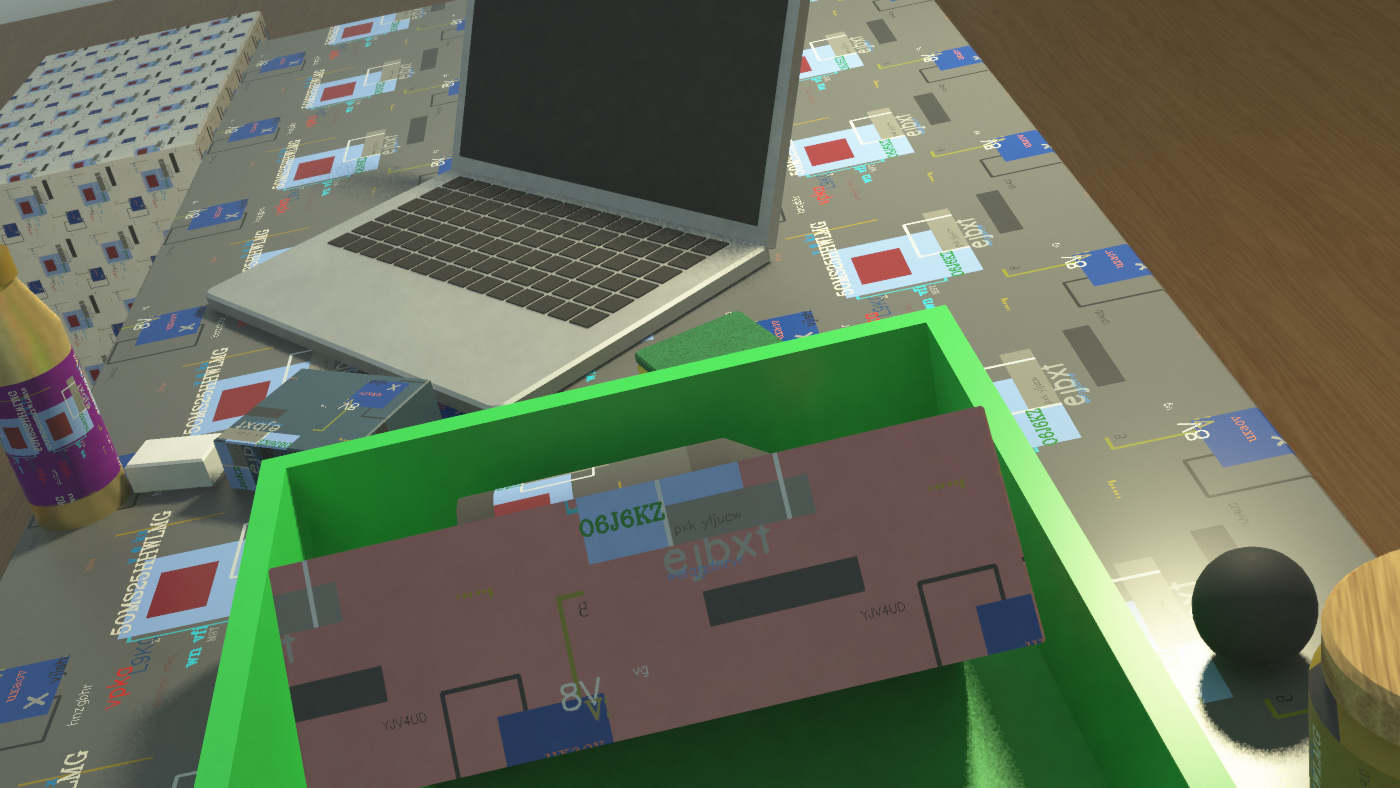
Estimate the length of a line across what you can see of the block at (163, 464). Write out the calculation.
Actual size ≈ 4.9 cm
Endpoints: (124, 468), (219, 459)
Apparent size = √((219 − 124)² + (468 − 459)²) = 95 px
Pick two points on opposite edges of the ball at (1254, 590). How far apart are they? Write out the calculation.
Actual size ≈ 4.1 cm
Endpoints: (1254, 547), (1254, 667)
Apparent size = 667 − 547 = 120 px
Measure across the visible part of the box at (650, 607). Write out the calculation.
Actual size ≈ 20.5 cm
Endpoints: (290, 690), (1014, 524)
Apparent size = √((1014 − 290)² + (690 − 524)²) = 743 px
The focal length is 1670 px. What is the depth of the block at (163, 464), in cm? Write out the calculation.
Depth = focal length × actual size ÷ apparent size = 1670 × 4.9 ÷ 95 = 86.1 cm
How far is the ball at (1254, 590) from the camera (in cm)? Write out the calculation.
Depth = focal length × actual size ÷ apparent size = 1670 × 4.1 ÷ 120 = 57.1 cm
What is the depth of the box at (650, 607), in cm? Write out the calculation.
Depth = focal length × actual size ÷ apparent size = 1670 × 20.5 ÷ 743 = 46.1 cm
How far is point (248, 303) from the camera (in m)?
1.025
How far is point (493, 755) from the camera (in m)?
0.456
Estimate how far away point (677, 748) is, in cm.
61.2
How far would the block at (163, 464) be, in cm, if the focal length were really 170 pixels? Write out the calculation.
Depth = focal length × actual size ÷ apparent size = 170 × 4.9 ÷ 95 = 8.8 cm
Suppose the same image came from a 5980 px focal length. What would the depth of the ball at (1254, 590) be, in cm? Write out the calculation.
Depth = focal length × actual size ÷ apparent size = 5980 × 4.1 ÷ 120 = 204.3 cm
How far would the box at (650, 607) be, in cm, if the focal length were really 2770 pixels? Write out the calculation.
Depth = focal length × actual size ÷ apparent size = 2770 × 20.5 ÷ 743 = 76.4 cm
